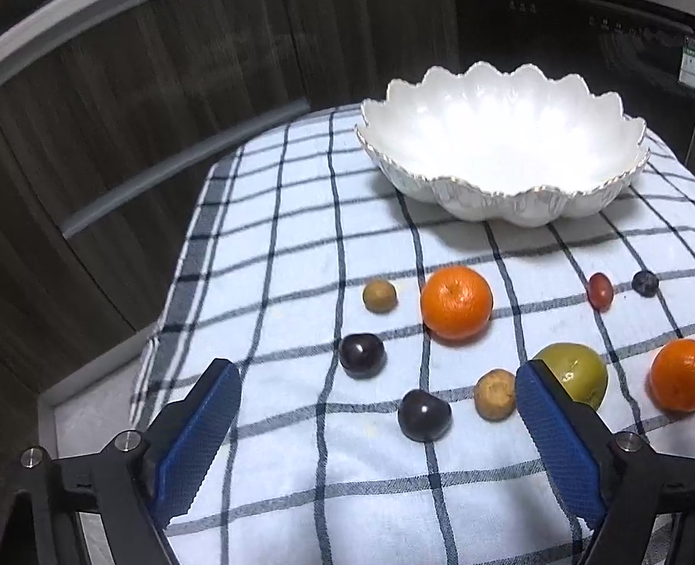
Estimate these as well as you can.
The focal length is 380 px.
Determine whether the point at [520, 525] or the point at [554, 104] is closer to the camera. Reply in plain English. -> The closer one is the point at [520, 525].
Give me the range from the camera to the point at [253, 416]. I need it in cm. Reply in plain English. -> I'd estimate 22.6 centimetres.
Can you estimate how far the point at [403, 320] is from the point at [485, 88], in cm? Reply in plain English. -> About 33.1 centimetres, straight-line.
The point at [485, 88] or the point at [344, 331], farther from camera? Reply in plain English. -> The point at [485, 88].
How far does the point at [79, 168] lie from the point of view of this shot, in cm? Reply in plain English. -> The point at [79, 168] sits about 57.4 centimetres away.
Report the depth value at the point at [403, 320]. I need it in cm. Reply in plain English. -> 26.1 centimetres from the camera.
